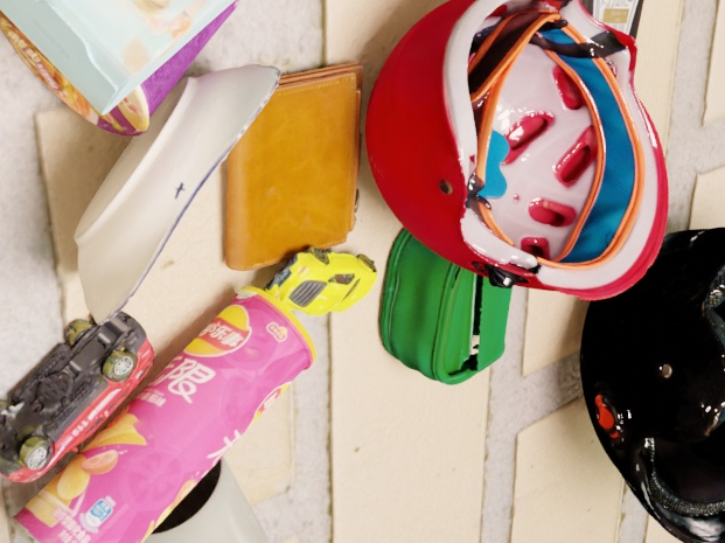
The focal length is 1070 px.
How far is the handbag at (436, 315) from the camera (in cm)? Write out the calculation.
Endpoints: (382, 284), (503, 352)
Real size ≈ 11.0 cm
Size in pixels = √((503 - 382)² + (352 - 284)²) = 139 px
Distance = focal length × real size / size in pixels = 1070 × 11.0 / 139 = 84.7 cm
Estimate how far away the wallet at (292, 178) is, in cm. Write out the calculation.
Endpoints: (287, 73), (283, 260)
Real size ≈ 12.7 cm
Size in pixels = √((287 - 283)² + (260 - 73)²) = 187 px
Distance = focal length × real size / size in pixels = 1070 × 12.7 / 187 = 72.7 cm
